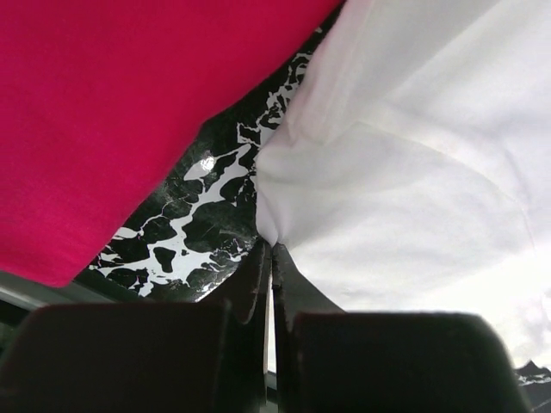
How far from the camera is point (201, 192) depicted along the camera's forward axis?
140 mm

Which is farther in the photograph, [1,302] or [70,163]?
[1,302]

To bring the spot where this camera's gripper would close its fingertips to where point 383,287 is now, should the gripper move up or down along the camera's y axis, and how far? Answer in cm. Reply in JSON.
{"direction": "down", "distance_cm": 2.1}

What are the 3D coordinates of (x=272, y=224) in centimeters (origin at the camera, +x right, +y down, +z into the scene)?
(-0.2, 0.7, 14.7)

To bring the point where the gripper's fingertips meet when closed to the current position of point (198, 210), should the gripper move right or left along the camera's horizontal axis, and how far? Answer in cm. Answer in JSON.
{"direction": "left", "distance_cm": 3.2}

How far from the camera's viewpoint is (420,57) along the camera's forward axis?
108 mm

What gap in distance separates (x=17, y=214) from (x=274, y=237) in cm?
9.5

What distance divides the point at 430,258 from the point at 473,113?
7.1 cm

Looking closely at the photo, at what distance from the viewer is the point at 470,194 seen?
0.464 feet

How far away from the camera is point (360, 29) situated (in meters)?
0.097

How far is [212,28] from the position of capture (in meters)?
0.086

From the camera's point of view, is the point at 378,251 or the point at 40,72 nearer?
the point at 40,72

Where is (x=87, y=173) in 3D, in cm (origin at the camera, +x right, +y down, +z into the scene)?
(-5.9, -1.1, 10.4)

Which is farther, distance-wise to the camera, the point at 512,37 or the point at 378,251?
the point at 378,251

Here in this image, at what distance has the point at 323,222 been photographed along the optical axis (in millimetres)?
146

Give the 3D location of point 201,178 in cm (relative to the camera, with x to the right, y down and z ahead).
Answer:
(-3.1, -1.3, 13.6)

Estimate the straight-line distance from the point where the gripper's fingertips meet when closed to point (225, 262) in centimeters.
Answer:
2.9

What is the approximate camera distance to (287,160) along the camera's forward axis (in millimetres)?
129

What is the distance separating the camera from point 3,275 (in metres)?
0.172

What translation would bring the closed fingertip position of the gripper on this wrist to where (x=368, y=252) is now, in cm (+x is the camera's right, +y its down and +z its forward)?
(4.5, 0.1, 0.7)

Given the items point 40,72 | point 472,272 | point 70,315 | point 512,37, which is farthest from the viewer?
point 472,272

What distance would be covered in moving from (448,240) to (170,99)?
13.4 centimetres

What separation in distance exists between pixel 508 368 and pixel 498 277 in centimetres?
17.1

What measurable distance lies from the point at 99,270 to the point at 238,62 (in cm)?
12.9

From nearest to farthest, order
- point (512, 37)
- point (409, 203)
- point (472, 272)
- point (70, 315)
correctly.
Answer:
1. point (70, 315)
2. point (512, 37)
3. point (409, 203)
4. point (472, 272)

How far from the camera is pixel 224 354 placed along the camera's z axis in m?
0.045

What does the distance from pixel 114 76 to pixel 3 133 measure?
0.037 meters
